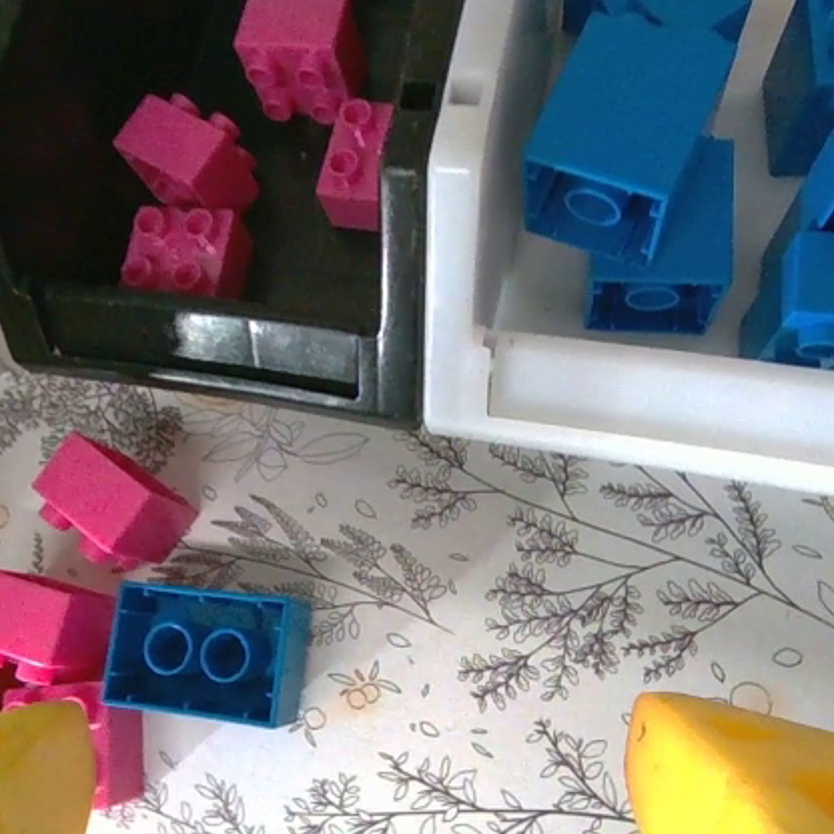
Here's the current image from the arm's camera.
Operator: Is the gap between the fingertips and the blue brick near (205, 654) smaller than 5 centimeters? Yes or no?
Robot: no
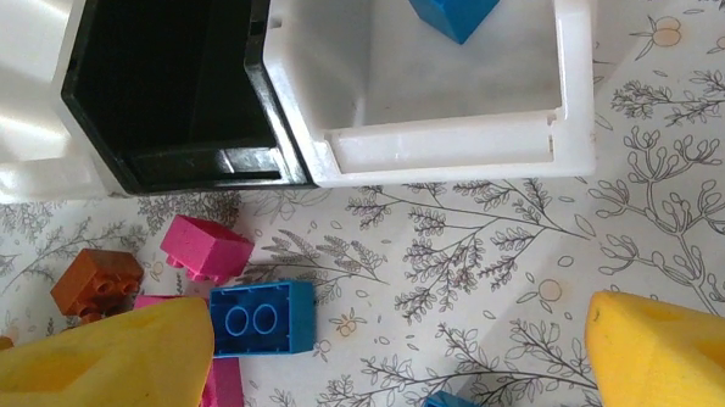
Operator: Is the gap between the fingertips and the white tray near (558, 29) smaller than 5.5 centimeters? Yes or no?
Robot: no
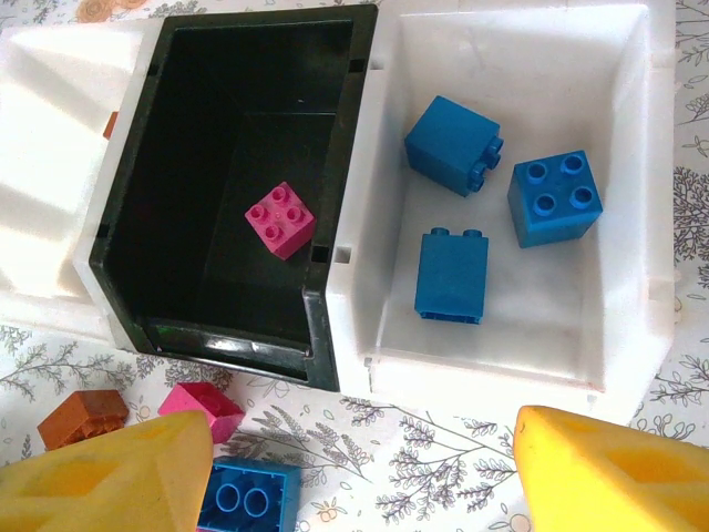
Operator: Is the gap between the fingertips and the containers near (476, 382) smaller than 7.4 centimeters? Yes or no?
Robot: no
